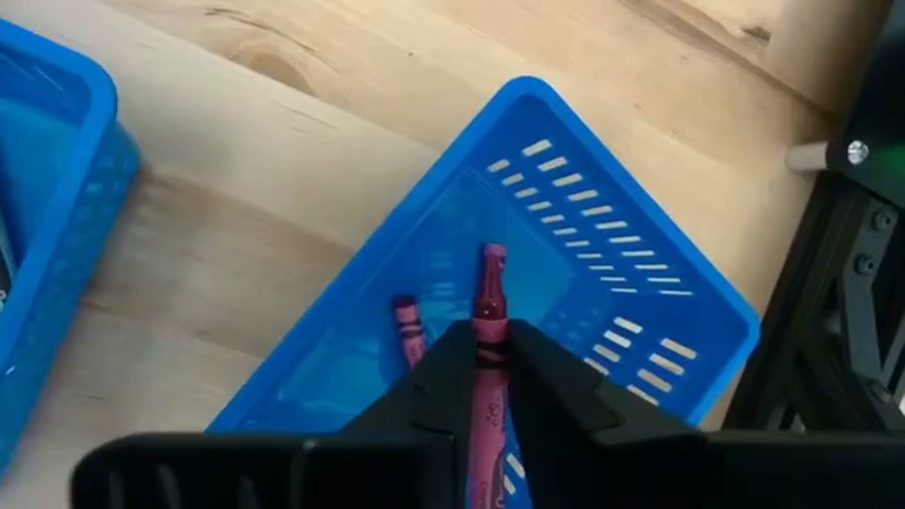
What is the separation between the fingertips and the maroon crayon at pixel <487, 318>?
0.010 meters

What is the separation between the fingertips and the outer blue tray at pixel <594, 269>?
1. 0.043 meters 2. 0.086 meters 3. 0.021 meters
2. 0.086 meters

